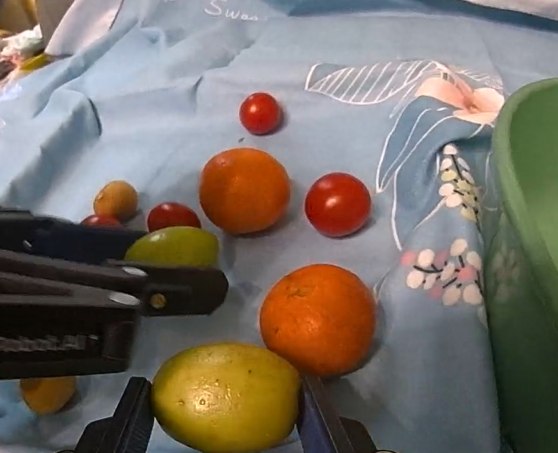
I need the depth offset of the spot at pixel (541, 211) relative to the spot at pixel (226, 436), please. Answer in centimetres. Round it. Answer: 7 centimeters
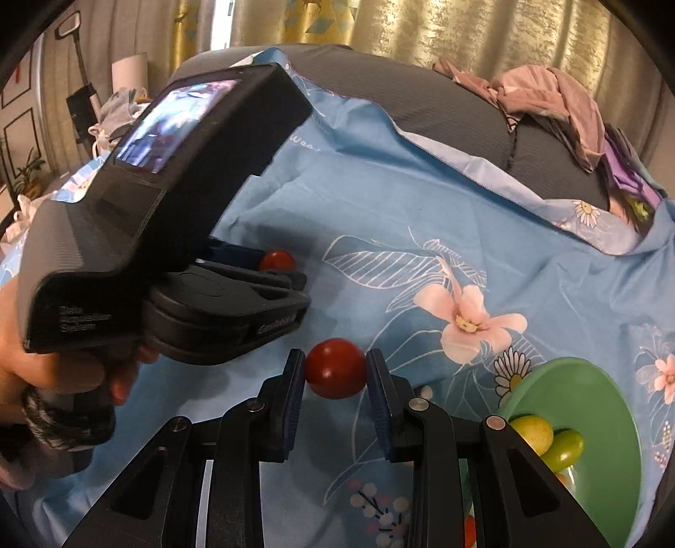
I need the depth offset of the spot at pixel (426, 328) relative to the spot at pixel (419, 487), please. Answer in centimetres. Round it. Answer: 11 centimeters
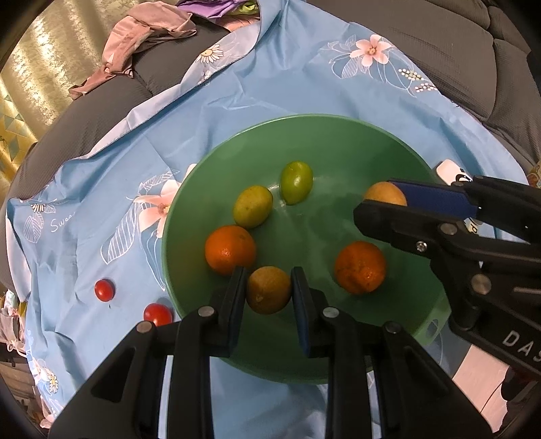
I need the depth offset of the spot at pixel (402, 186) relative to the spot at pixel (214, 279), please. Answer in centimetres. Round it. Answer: -7 centimeters
